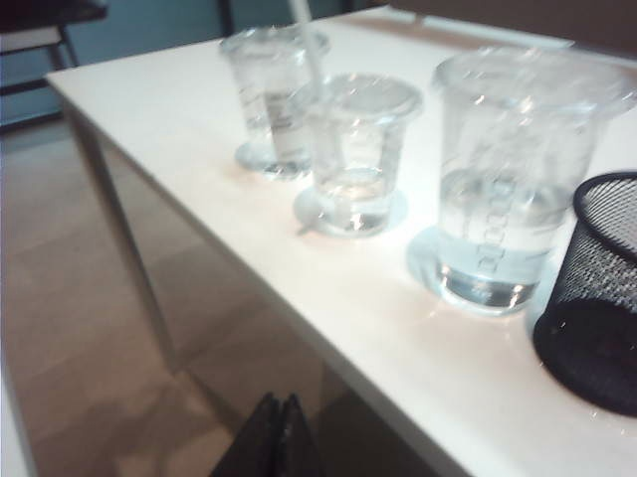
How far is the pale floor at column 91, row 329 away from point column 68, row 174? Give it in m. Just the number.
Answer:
1.12
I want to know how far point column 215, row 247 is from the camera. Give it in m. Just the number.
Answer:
0.38
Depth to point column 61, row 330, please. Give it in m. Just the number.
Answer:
1.33
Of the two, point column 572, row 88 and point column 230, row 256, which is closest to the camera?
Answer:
point column 572, row 88
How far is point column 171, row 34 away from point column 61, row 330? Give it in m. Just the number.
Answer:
2.10
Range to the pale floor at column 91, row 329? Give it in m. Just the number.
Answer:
1.33
